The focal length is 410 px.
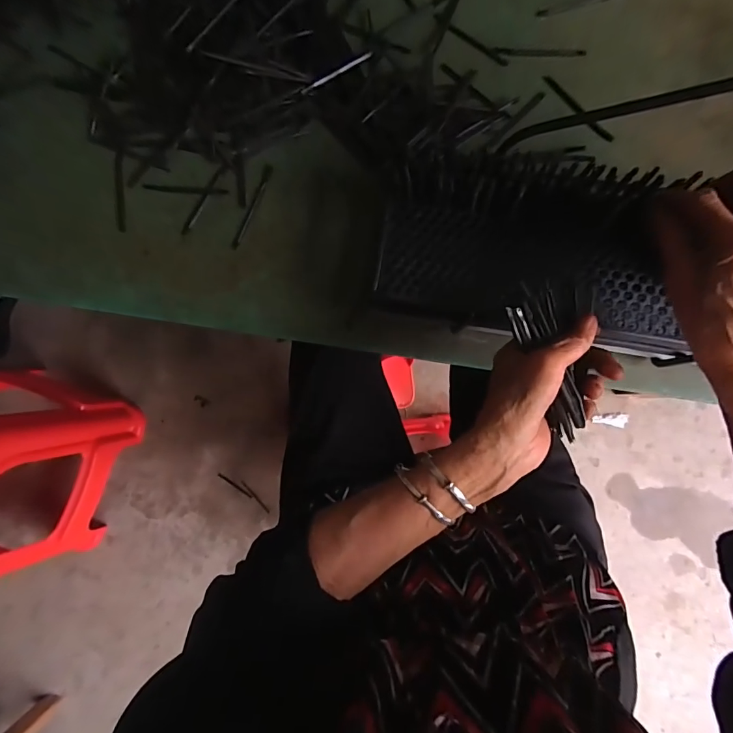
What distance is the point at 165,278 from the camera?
18.91 inches

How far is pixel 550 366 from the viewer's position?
28.3 centimetres

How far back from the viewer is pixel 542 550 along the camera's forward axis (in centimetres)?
39.8

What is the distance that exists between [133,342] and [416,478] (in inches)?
40.00

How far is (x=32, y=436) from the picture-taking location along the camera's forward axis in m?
0.82

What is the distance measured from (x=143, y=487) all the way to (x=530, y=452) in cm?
107.0

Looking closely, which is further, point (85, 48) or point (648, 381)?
point (85, 48)

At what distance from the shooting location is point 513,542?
0.40m

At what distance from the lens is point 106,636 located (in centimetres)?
100.5

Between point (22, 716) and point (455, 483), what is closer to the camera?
point (455, 483)

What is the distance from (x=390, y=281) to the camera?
0.38 m

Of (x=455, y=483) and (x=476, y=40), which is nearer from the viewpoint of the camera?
(x=455, y=483)

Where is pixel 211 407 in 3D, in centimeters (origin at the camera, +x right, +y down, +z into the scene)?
(-40.8, 10.9, 107.0)

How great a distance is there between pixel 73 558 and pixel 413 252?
1156mm

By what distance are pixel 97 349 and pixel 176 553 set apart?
56.7cm

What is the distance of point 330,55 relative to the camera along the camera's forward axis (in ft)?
1.59

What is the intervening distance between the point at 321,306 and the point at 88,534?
3.255 feet

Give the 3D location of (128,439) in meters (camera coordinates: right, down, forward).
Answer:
(-0.597, 0.182, 1.022)

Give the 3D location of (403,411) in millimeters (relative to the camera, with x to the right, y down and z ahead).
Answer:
(95, 115, 1039)

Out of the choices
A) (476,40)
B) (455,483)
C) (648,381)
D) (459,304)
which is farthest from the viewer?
(476,40)

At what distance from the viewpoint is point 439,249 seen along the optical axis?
38.0cm

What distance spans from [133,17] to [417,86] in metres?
0.36

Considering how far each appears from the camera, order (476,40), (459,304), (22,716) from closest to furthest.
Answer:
(459,304)
(476,40)
(22,716)
